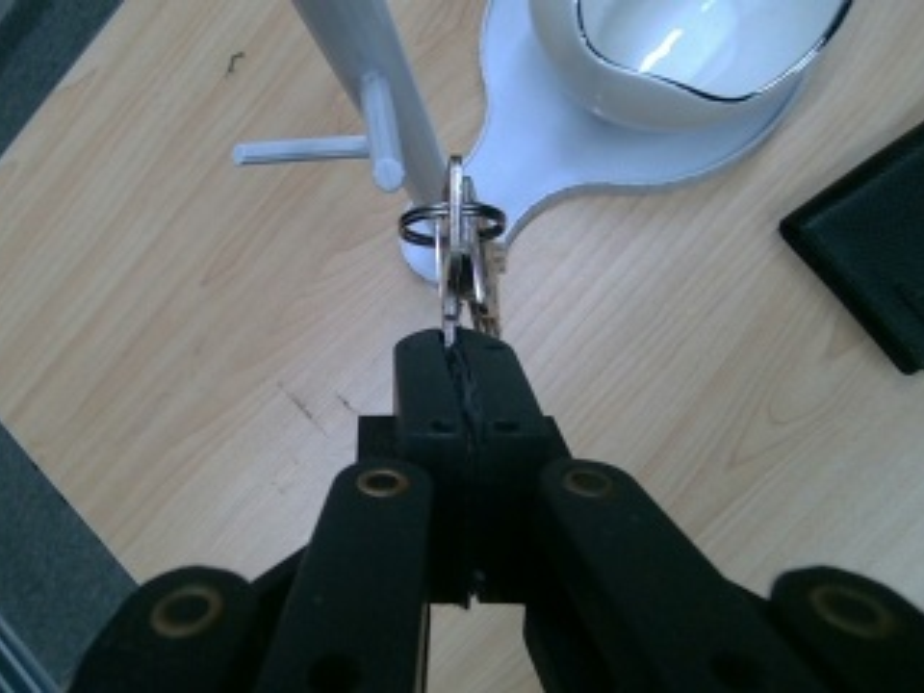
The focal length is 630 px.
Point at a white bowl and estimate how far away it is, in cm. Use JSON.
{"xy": [662, 38], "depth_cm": 32.4}
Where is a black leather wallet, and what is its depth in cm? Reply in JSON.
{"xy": [890, 235], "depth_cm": 28.9}
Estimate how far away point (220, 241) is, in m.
0.39
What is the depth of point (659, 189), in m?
0.33
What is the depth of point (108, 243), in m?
0.41
